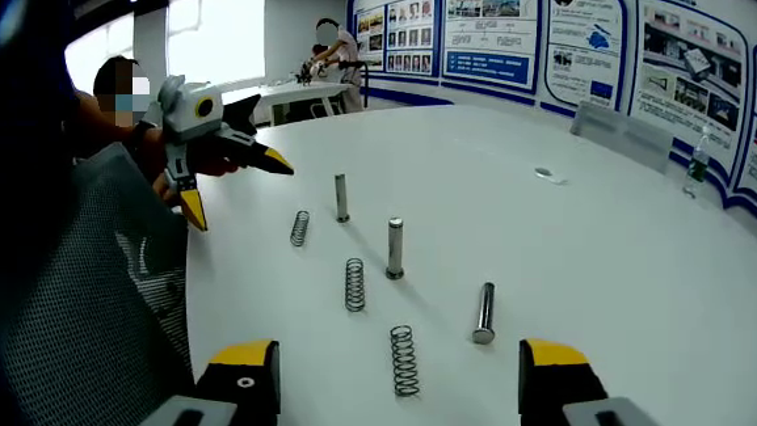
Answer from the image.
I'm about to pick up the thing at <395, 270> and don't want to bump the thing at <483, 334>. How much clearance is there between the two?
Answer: About 2.8 inches
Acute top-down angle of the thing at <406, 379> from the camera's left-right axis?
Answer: About 90 deg
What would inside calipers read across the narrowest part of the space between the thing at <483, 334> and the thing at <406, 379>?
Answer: About 1.7 inches
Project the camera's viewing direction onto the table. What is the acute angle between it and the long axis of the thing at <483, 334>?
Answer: About 17 deg
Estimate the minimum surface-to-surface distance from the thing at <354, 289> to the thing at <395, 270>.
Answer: About 0.8 inches
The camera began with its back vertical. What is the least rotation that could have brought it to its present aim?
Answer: About 31 deg
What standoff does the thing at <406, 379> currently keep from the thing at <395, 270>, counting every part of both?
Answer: About 2.1 inches
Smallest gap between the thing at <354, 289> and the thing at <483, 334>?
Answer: About 3.6 inches
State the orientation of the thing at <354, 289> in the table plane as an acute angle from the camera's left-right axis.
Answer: About 86 deg
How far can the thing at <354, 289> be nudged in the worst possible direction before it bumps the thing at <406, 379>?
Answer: About 1.3 inches
